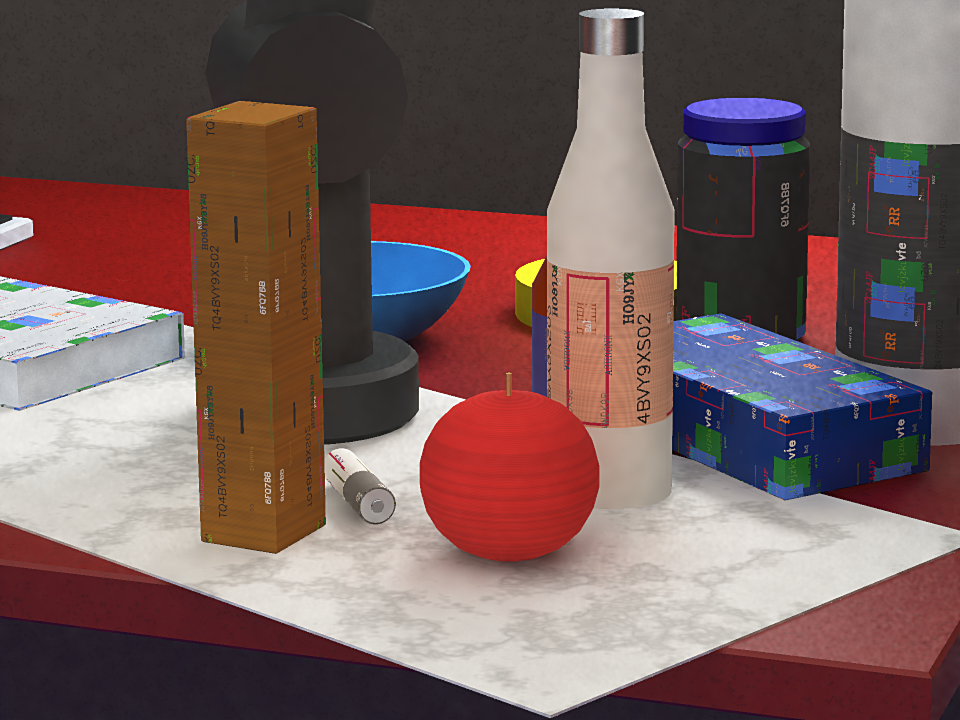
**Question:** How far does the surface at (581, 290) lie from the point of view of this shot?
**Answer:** about 1.38 m

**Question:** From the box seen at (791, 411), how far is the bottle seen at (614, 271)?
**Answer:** about 0.11 m

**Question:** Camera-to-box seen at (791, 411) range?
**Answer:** about 1.42 m

